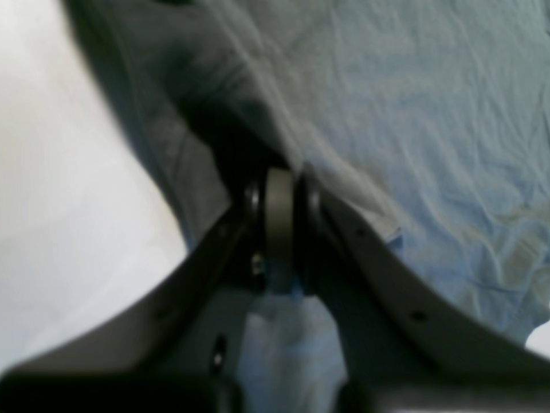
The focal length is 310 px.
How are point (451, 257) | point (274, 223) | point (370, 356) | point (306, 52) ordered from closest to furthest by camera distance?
point (370, 356) → point (274, 223) → point (306, 52) → point (451, 257)

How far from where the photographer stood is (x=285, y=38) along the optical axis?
0.133 m

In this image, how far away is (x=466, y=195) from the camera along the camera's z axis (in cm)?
20.3

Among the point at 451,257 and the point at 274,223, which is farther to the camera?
the point at 451,257

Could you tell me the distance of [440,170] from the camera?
190mm

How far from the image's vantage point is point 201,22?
105 mm

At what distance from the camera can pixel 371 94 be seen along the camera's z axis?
15.9cm

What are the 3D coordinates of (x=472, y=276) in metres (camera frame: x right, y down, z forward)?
(0.131, 0.047, 0.203)

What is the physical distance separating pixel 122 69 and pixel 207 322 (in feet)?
0.265

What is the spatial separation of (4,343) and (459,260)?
0.725 feet

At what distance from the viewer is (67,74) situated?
95 millimetres

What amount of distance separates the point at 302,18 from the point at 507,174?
0.207 metres

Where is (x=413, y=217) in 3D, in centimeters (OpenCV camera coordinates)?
(7.8, 0.6, 17.4)

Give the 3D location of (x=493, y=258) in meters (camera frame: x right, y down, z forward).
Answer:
(0.155, 0.037, 0.215)

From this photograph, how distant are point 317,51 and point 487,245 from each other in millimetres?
178

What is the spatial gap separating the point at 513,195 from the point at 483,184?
0.160 ft

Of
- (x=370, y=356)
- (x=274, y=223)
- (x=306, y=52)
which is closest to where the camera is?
(x=370, y=356)

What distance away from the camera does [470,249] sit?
20.2 cm

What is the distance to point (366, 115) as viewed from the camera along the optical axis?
6.21 inches

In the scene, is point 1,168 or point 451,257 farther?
point 451,257

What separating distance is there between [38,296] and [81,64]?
70 millimetres

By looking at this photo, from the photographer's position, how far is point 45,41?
0.092 m

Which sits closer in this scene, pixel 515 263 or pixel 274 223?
pixel 274 223
